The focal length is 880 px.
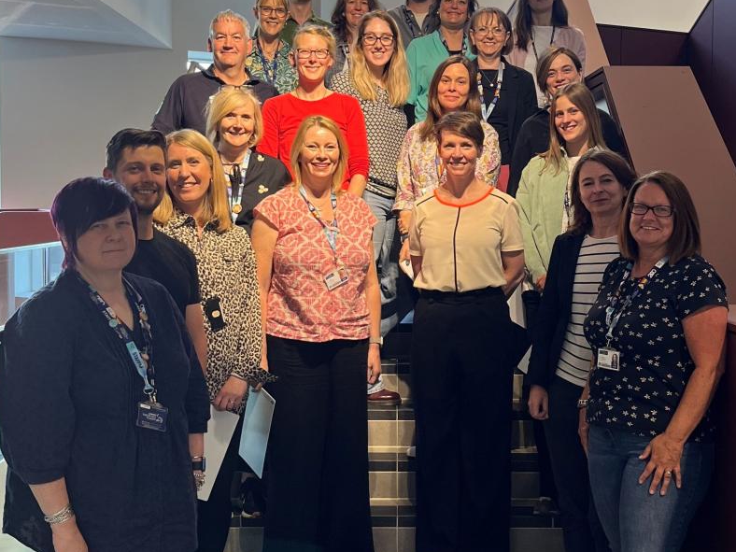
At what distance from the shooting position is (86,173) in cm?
948

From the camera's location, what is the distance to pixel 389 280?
13.1 feet

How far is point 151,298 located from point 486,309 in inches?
56.9

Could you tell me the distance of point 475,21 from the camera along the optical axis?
4.17 meters

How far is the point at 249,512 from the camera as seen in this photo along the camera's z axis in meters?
3.49

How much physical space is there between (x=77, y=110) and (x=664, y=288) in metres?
8.09

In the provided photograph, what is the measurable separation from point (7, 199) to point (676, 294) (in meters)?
8.37

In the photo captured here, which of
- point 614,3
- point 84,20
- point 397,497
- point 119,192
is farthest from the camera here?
point 614,3

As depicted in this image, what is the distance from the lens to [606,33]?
8080mm

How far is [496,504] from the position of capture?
10.5ft

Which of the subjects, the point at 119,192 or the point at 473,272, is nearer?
the point at 119,192

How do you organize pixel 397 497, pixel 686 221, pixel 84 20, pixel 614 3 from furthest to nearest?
pixel 614 3
pixel 84 20
pixel 397 497
pixel 686 221

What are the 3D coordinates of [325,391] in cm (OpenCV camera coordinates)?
(-15, 41, 312)

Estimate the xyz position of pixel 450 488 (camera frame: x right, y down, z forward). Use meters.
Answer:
(0.30, 0.77, 3.21)

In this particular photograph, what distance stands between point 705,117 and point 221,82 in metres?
2.05

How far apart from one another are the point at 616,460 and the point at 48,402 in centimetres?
155

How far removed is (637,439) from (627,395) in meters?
0.12

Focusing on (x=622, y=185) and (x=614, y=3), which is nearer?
(x=622, y=185)

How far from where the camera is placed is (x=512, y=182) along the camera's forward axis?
12.4 feet

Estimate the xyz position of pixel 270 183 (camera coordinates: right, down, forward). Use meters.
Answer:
(-0.35, -0.34, 3.19)

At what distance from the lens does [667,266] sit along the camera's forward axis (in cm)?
241

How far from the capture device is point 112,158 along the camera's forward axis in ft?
6.52

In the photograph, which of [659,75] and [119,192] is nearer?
[119,192]
